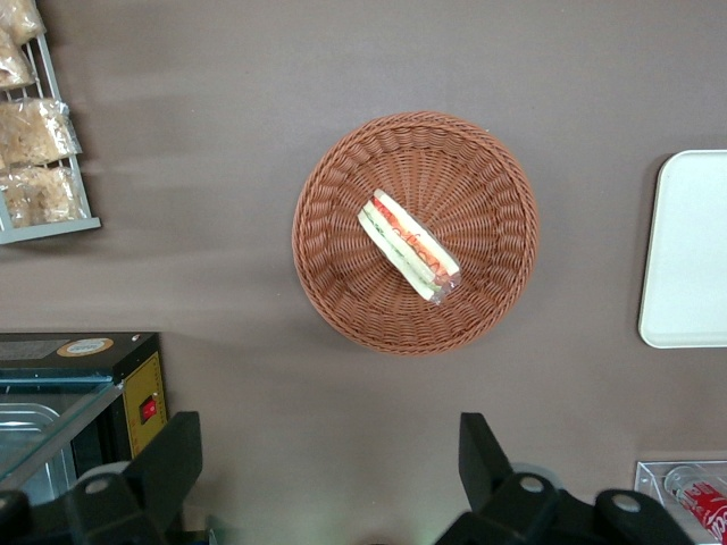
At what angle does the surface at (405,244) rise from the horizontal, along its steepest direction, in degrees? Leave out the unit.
43
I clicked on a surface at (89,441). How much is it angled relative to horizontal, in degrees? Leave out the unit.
9
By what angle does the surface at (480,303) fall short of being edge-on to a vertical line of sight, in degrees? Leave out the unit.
40
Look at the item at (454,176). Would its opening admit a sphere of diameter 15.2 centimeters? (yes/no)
yes
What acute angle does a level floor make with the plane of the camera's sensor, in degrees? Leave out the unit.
13
